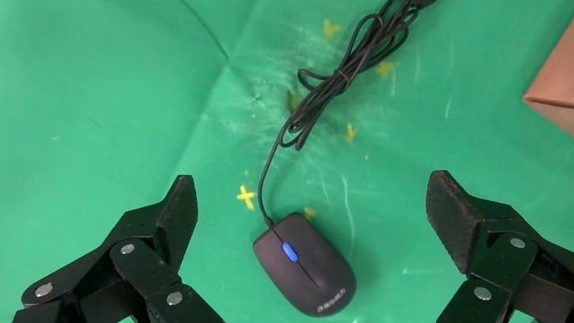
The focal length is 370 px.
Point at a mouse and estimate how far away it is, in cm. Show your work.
Location: (308, 269)
Endpoints: (280, 290), (332, 245)
Size in pixels = √((332 - 280)² + (290 - 245)²) = 69 px
Real size ≈ 6.0 cm
Depth = focal length · real size / size in pixels = 370 · 6.0 / 69 = 32.2 cm
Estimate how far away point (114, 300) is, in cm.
9.8
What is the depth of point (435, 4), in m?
0.281
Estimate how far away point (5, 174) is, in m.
0.248
